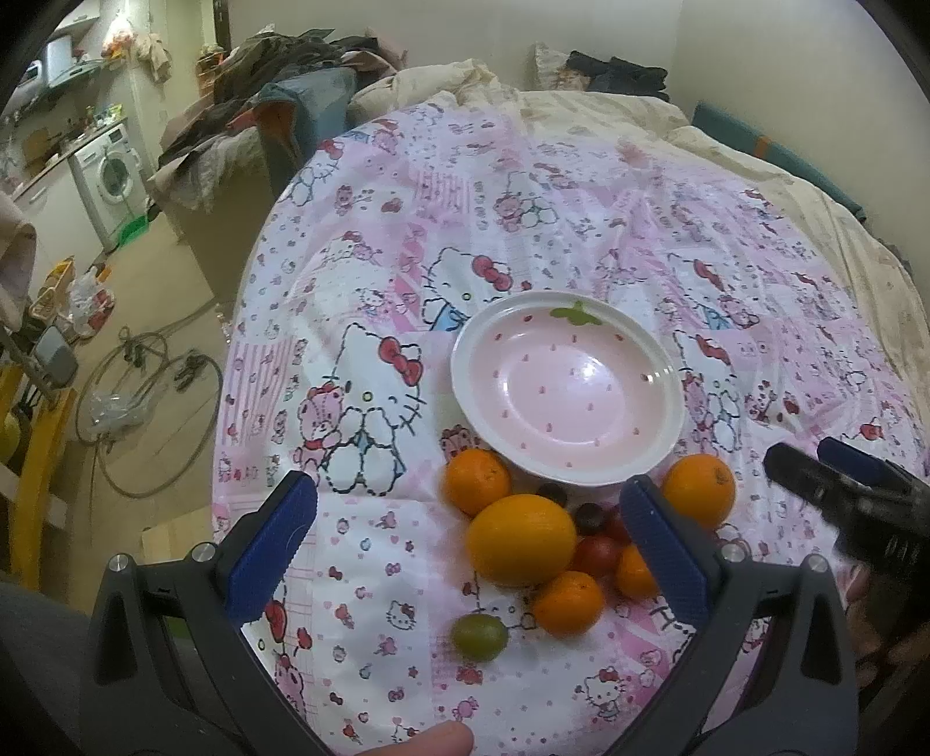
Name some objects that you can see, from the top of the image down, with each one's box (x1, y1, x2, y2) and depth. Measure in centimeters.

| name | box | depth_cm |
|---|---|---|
| pink plate | [451, 291, 685, 486] | 30.0 |
| yellow orange fruit | [443, 448, 511, 516] | 21.5 |
| yellow orange fruit | [661, 454, 736, 530] | 19.8 |
| yellow orange fruit | [466, 494, 577, 587] | 17.4 |
| red tomato | [602, 506, 631, 545] | 21.2 |
| red tomato | [568, 535, 621, 579] | 19.8 |
| yellow orange fruit | [616, 544, 660, 600] | 17.8 |
| yellow orange fruit | [531, 571, 606, 637] | 16.3 |
| green lime | [450, 614, 508, 662] | 15.5 |

